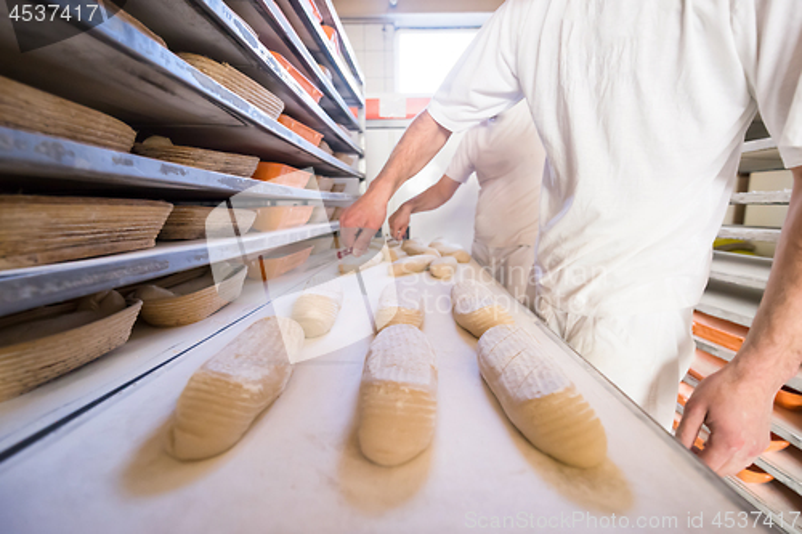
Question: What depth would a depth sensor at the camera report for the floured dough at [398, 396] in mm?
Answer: 502 mm

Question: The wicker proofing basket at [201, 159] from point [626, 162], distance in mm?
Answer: 874 mm

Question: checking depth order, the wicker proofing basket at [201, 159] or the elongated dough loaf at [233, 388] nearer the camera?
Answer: the elongated dough loaf

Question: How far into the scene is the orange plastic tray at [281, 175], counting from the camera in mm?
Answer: 1117 mm

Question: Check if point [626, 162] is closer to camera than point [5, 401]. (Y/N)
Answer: N

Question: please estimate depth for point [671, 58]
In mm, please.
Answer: 708 mm

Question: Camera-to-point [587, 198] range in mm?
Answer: 812 mm

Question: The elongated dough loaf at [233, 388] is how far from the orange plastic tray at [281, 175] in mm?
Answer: 766 mm

